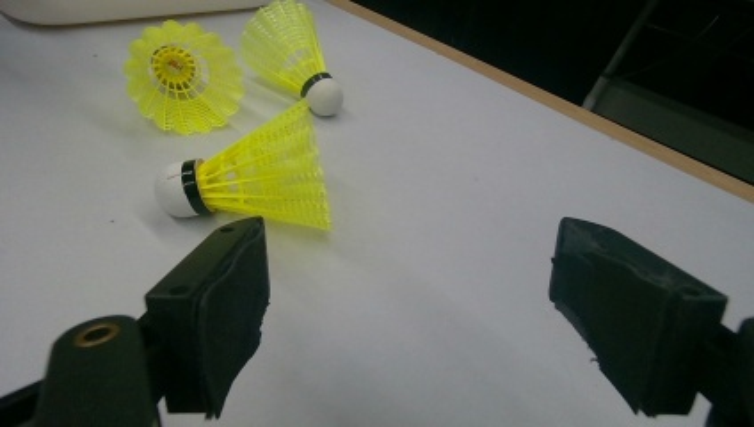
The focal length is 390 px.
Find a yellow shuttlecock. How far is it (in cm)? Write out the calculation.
Pixel: (184, 73)
Edge pixels: (145, 116), (220, 41)
Size in pixels = sqrt((220 - 145)**2 + (116 - 41)**2) = 106 px
Physical size ~ 6.4 cm
Distance from the camera = focal length * physical size / size in pixels = 390 * 6.4 / 106 = 23.5 cm
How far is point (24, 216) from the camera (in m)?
0.174
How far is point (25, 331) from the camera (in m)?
0.139
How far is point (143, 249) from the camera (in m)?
0.173
